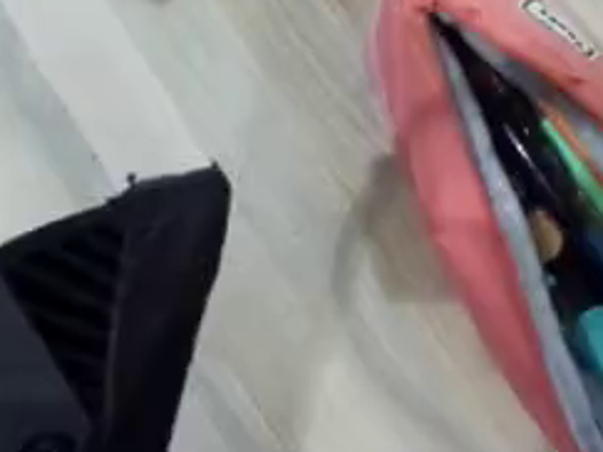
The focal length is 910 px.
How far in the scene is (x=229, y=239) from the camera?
16.99 inches

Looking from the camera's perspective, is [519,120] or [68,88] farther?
[68,88]

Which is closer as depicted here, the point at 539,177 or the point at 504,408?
the point at 539,177

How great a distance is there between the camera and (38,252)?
0.521 ft

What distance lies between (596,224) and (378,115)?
11.1cm

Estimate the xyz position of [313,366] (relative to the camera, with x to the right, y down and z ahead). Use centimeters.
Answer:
(0.7, 6.4, 43.0)

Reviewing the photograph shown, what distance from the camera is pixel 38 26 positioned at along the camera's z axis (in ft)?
1.455

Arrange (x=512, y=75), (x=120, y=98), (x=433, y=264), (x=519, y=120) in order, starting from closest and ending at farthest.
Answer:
(x=512, y=75), (x=519, y=120), (x=433, y=264), (x=120, y=98)

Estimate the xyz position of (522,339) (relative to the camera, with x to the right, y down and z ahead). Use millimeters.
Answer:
(77, 40, 317)

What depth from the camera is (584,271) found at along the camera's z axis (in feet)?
1.170

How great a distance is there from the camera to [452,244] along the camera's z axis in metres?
0.326

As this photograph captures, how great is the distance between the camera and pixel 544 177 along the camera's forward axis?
1.140 feet

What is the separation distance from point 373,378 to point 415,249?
0.207 feet

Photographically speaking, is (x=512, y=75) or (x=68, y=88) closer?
(x=512, y=75)

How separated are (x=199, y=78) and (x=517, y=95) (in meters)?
0.158

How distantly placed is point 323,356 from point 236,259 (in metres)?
0.060

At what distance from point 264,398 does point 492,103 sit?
0.617 feet

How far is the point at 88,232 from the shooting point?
0.164m

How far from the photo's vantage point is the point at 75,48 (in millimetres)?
440

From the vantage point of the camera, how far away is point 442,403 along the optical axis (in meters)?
0.415

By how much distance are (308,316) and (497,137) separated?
0.137 m

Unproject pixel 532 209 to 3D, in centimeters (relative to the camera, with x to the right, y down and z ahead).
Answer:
(9.2, -0.6, 35.7)

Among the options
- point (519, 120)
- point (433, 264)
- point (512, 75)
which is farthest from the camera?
point (433, 264)
